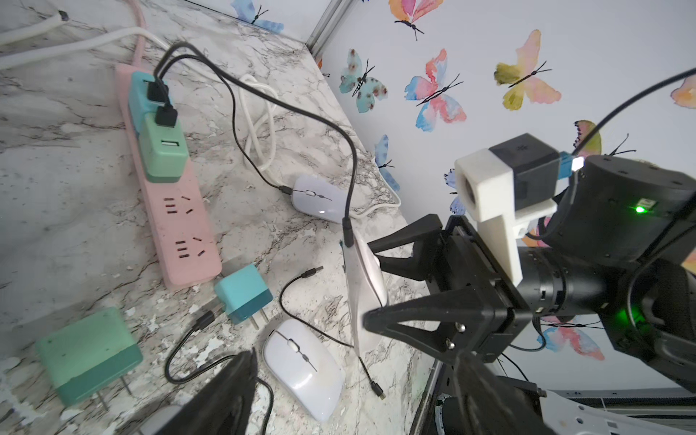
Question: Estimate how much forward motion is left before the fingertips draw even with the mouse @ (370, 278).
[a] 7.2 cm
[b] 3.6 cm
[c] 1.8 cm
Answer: a

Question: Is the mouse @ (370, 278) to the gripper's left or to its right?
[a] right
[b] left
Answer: a

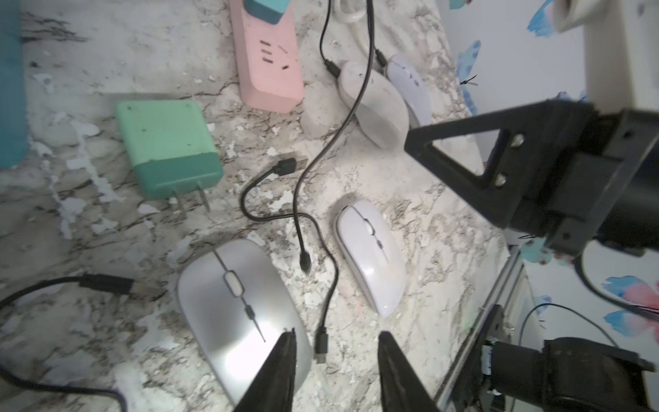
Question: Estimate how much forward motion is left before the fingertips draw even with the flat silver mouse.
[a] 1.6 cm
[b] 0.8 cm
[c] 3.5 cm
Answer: c

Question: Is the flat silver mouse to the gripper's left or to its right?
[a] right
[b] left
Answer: b

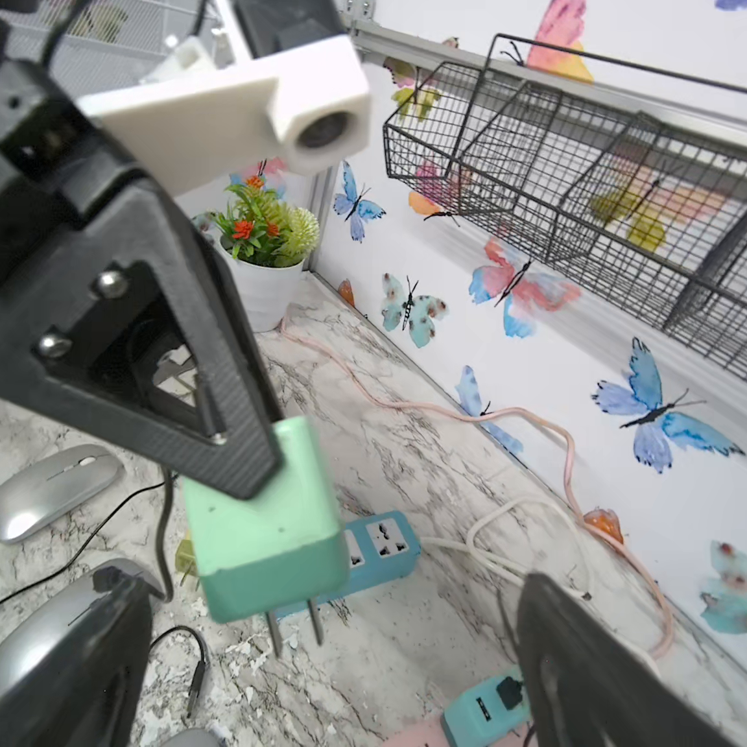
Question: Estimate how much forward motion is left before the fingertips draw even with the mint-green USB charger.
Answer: 2.0 cm

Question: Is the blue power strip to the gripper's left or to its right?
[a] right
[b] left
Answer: a

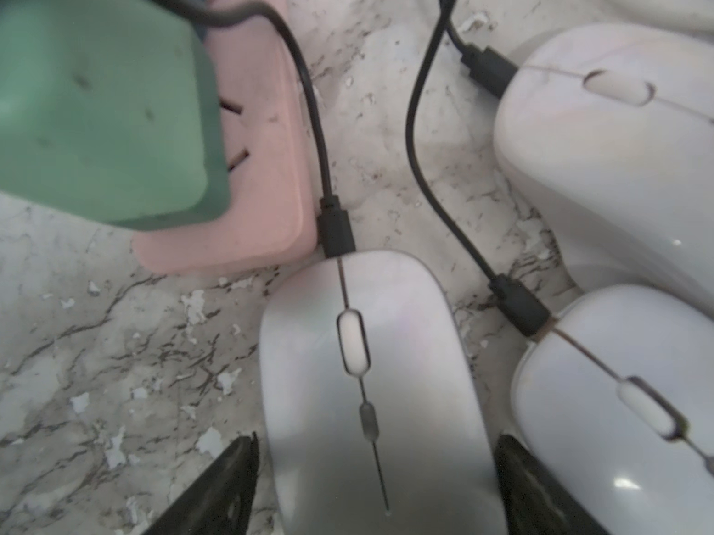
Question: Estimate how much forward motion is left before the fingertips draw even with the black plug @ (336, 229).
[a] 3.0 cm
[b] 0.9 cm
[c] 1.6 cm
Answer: a

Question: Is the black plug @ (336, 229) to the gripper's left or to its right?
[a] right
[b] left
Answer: b

